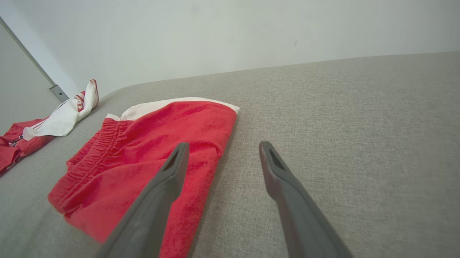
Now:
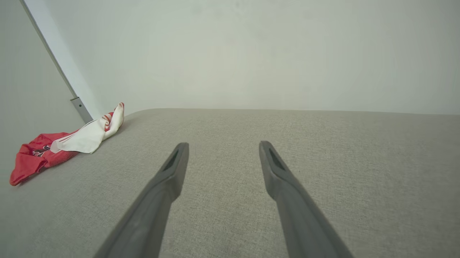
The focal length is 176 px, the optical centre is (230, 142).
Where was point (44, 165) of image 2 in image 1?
[20, 155]
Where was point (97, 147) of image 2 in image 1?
[71, 128]
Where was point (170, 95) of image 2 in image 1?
[150, 69]
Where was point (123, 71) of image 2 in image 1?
[96, 49]
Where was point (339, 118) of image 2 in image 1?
[331, 65]
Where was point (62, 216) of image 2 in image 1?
[36, 201]
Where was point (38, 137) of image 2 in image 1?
[12, 128]
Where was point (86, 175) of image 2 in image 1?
[59, 157]
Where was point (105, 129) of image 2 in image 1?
[78, 110]
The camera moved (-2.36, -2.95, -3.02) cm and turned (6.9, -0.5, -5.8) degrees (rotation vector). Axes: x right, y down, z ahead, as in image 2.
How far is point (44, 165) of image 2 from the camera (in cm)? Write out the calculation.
Match in image 1: (20, 155)
Lens distortion: too large to triangulate
Estimated depth ≈ 37.3 cm
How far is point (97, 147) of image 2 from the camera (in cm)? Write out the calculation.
Match in image 1: (71, 128)
Lens distortion: too large to triangulate
Estimated depth ≈ 39.4 cm
